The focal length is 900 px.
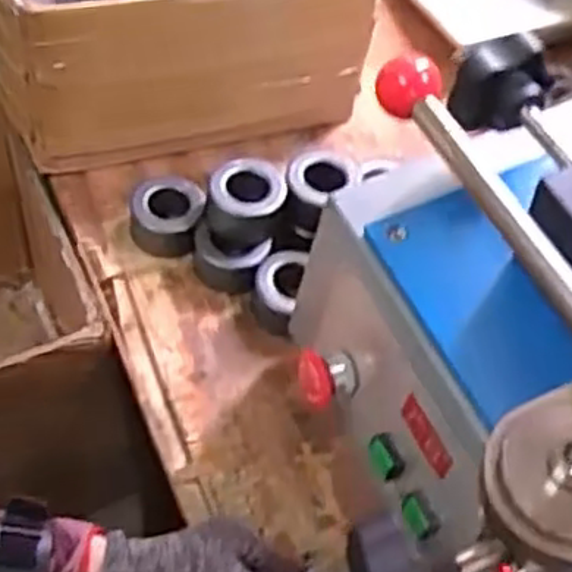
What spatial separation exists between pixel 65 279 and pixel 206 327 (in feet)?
1.349

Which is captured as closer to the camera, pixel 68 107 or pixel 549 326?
pixel 549 326

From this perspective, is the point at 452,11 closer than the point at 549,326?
No

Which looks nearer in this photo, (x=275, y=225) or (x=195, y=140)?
(x=275, y=225)

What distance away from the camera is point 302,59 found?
0.756 metres

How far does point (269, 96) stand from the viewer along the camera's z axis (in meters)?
0.779

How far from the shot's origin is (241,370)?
69.1cm

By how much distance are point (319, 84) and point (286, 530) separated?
1.255ft

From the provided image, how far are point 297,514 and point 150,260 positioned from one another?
0.239 metres

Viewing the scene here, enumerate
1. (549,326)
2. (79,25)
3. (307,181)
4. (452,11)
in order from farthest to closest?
(452,11) → (307,181) → (79,25) → (549,326)

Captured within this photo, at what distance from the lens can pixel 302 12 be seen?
713 millimetres

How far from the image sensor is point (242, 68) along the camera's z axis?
741 millimetres

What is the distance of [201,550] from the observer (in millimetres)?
517

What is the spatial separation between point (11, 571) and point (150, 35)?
0.397 meters

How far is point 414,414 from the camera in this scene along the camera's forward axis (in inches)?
21.13

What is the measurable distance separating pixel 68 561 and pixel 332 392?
0.194 meters

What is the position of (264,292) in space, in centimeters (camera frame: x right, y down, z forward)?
(-1.6, 0.5, 69.3)

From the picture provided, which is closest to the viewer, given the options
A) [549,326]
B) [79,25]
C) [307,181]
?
[549,326]

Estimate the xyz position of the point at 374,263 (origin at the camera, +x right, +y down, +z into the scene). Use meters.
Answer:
(0.054, -0.014, 0.550)

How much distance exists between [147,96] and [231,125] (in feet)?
0.295

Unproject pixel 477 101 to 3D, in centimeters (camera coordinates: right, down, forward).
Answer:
(11.0, -10.6, 51.9)

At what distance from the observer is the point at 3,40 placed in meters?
0.664

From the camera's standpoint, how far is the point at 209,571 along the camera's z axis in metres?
0.504
